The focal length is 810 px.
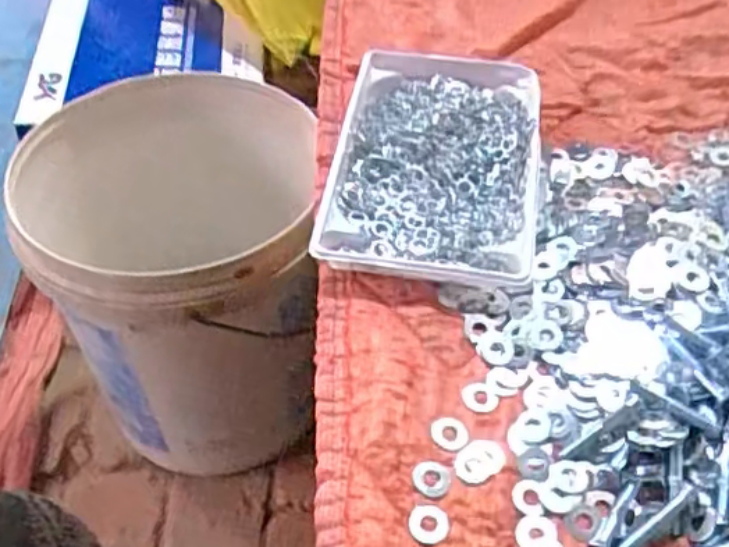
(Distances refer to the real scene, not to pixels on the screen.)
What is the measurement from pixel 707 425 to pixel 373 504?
19.9 centimetres

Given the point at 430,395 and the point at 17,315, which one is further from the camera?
the point at 17,315

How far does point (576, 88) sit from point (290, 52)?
40.6 centimetres

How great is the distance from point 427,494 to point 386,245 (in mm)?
175

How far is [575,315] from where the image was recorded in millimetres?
521

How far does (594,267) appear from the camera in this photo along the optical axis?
1.762 ft

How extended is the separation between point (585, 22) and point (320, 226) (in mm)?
334

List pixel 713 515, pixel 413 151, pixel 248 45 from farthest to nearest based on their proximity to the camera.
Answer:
1. pixel 248 45
2. pixel 413 151
3. pixel 713 515

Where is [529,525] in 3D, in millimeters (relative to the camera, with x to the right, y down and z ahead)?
(92, 140, 442)

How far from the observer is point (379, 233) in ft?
1.835

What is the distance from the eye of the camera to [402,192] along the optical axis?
1.935 feet

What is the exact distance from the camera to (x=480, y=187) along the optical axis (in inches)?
23.60

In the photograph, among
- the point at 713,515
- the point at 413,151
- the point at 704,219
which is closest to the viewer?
the point at 713,515

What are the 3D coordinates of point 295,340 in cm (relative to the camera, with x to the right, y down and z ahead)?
(-6.6, 6.5, 79.4)

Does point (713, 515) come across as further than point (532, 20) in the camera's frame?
No

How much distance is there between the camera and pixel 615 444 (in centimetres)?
46.4

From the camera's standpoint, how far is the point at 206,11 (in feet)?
3.546

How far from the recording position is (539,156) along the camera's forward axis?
616 millimetres

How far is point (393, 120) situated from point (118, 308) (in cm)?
28.2

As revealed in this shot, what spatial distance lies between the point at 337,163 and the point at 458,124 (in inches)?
4.05

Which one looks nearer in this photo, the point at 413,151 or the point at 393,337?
the point at 393,337

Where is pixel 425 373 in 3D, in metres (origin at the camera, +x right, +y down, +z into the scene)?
(0.039, 0.063, 0.509)

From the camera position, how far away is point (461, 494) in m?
0.458
